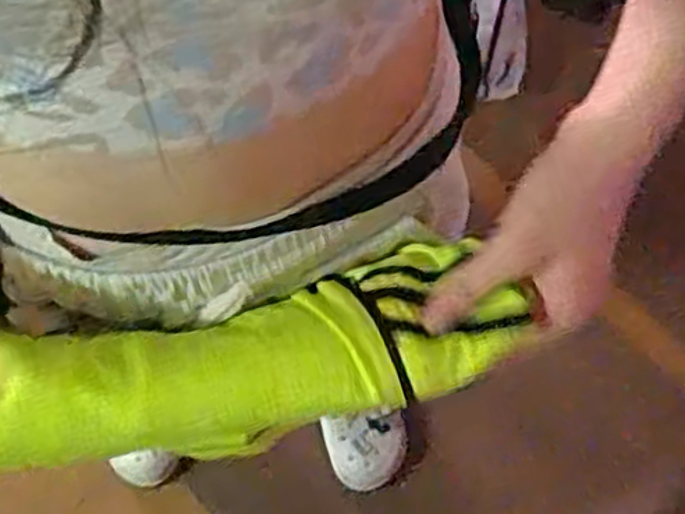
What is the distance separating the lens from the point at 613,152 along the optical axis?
1.290 feet

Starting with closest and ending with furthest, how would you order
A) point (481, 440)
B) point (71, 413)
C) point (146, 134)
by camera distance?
point (146, 134)
point (71, 413)
point (481, 440)

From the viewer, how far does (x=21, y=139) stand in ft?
1.054

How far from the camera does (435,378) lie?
0.392 metres

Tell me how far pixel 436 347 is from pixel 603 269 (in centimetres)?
8.4

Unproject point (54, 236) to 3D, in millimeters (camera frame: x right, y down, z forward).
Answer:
(-130, -9, 408)

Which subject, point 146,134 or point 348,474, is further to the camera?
point 348,474

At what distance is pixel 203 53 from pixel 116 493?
126.9 centimetres

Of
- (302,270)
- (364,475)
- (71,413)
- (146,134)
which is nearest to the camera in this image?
(146,134)

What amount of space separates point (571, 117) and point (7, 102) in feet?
0.773

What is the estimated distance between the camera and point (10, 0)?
228mm

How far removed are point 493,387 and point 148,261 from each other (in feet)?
3.848

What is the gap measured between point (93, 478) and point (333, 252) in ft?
3.682

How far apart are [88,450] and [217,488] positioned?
1.088 m

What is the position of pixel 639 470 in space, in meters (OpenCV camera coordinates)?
(0.462, 0.331, 1.391)

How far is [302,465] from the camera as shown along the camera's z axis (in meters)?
1.449

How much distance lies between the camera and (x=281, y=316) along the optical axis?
1.360 ft

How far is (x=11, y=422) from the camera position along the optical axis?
1.255 ft

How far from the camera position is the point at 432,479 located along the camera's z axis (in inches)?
56.90

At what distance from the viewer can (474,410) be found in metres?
1.491

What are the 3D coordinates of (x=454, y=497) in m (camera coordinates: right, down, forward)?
(0.179, 0.385, 1.431)

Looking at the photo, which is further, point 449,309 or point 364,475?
point 364,475

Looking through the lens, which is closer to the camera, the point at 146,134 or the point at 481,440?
the point at 146,134
